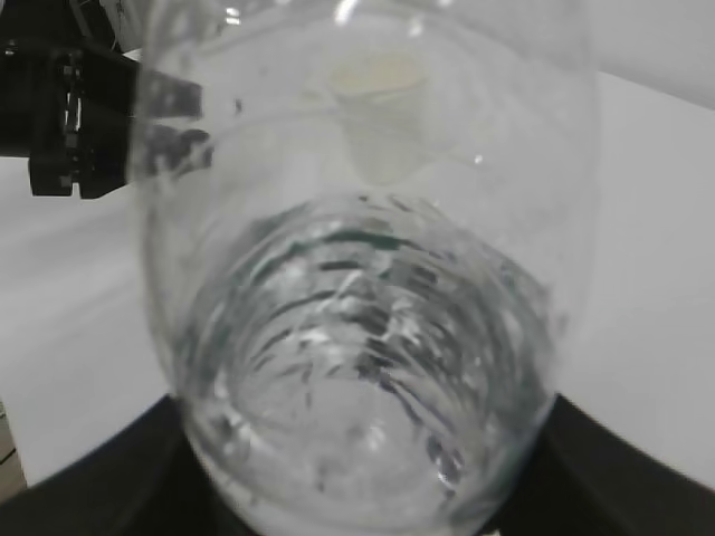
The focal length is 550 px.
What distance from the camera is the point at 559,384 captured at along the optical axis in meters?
0.30

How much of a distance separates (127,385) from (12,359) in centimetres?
9.2

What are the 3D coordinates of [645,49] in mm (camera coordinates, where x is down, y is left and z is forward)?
(-184, -264, 512)

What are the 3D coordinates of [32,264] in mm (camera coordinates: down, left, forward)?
(13, 256, 434)

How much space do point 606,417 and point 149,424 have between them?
0.26 metres

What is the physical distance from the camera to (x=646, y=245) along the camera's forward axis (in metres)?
0.37

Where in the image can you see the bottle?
(370,313)

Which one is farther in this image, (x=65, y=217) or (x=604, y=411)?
(x=65, y=217)

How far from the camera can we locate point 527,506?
0.289ft

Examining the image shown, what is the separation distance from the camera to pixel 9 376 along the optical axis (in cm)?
35.3

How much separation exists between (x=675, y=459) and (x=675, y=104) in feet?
1.12

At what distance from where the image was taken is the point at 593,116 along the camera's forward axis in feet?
1.56

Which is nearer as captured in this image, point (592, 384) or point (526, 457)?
point (526, 457)

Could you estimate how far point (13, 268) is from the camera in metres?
0.43

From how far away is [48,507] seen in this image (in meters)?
0.06

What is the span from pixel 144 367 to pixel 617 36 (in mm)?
505

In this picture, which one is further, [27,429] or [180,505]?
[27,429]

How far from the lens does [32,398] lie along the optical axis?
339 mm
